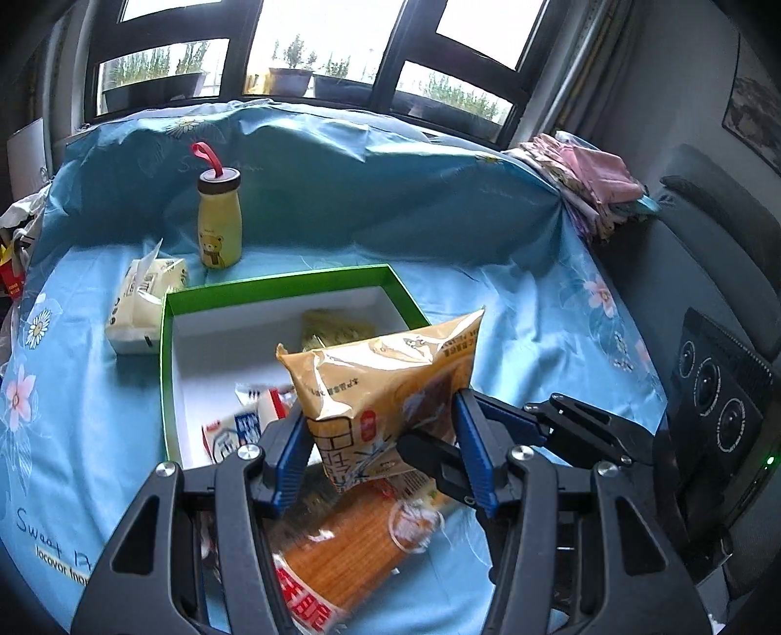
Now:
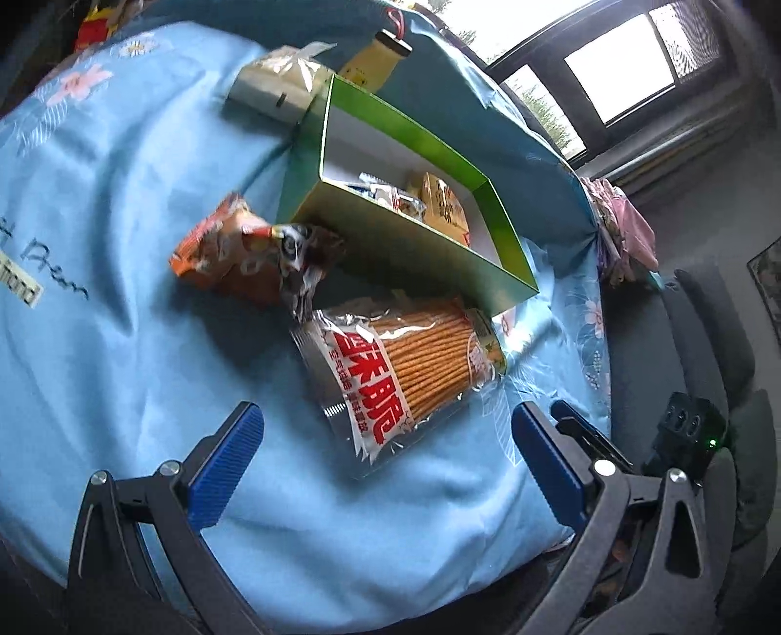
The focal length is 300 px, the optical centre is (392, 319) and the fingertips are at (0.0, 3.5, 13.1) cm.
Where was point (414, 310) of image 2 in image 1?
[327, 516]
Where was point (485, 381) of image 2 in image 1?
[433, 531]
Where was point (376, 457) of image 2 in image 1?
out of view
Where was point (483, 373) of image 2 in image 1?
[425, 531]
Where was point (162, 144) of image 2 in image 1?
[95, 450]
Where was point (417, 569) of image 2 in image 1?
out of view
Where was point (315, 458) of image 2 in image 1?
out of view
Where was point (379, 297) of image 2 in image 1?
[290, 516]
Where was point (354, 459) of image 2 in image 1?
out of view
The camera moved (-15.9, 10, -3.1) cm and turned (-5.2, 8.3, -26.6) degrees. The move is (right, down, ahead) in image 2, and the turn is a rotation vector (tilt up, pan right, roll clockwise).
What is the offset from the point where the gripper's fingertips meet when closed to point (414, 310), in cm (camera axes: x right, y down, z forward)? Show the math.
Match in image 1: (327, 516)
Lens distortion: too large to triangulate
Estimated depth: about 22.5 cm
Right of the camera = (x - centre x) * depth / focal length = (414 - 392) * 22.5 / 300 = 1.6 cm
Down from the camera = (y - centre y) * depth / focal length = (310 - 319) * 22.5 / 300 = -0.7 cm
Offset = (right, down, depth) - fingertips = (1.6, -0.7, 22.5) - (0.0, 3.5, 13.1) = (1.6, -4.2, 9.4) cm
Between the fingers? no
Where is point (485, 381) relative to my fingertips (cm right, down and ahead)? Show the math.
Match in image 1: (433, 531)
Lens distortion: too large to triangulate
Estimated depth: about 25.2 cm
Right of the camera: about 8.2 cm
Down from the camera: about 5.4 cm
Offset = (right, down, depth) - fingertips = (8.2, 5.4, 25.2) - (0.0, 3.5, 13.1) = (8.2, 1.9, 12.1) cm
Between the fingers? no
